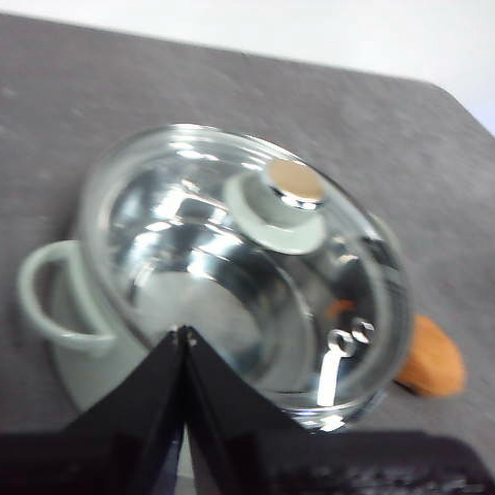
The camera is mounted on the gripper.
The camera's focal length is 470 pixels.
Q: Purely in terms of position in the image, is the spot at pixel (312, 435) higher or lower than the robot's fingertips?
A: In the image, the spot at pixel (312, 435) appears lower than the robot's fingertips.
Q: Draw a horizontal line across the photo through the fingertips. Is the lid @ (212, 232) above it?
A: Yes.
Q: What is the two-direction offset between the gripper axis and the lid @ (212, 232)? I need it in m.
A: It's 0.026 m right and 0.058 m down.
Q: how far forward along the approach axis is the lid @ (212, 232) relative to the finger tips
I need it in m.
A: Roughly 0.271 m ahead of the tips.
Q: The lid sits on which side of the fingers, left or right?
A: That's right.
